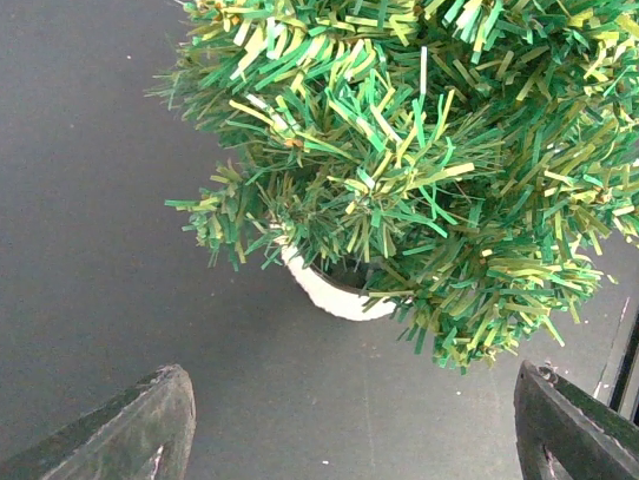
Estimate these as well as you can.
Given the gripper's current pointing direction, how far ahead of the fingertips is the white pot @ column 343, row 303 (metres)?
0.178
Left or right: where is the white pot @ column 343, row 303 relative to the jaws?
left
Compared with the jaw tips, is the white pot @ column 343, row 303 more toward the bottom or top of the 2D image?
top
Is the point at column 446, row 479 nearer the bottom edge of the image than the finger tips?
yes
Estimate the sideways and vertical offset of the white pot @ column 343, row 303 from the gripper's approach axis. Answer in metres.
left: 0.010; down: 0.100
